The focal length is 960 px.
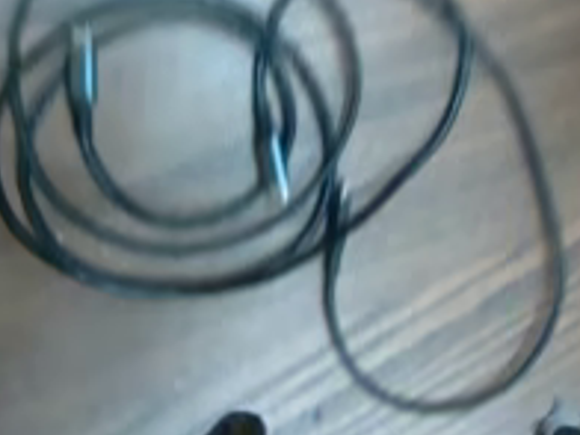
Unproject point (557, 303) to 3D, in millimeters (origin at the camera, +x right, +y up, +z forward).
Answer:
(128, -41, 452)

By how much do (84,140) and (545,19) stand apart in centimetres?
21.2

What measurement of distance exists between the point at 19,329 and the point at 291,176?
0.418 feet

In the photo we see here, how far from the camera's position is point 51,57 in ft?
1.309

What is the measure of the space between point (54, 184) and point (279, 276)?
0.332 feet

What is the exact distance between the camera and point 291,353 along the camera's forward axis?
43.6 centimetres

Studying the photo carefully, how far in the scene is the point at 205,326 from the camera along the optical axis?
16.83 inches

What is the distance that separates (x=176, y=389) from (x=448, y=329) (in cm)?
12.4

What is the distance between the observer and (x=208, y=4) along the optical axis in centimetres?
40.5

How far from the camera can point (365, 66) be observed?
1.381ft

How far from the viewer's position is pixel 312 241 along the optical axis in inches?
16.88

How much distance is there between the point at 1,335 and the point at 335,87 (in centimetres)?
17.1

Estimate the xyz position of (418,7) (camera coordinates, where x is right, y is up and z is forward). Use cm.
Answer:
(5.8, 9.4, 42.1)

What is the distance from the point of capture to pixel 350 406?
0.444 meters

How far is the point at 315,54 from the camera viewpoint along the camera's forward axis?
417mm

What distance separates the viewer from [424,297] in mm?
442

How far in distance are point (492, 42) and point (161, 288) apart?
182 mm

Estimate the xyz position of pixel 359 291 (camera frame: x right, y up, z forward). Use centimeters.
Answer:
(3.2, -3.3, 43.7)
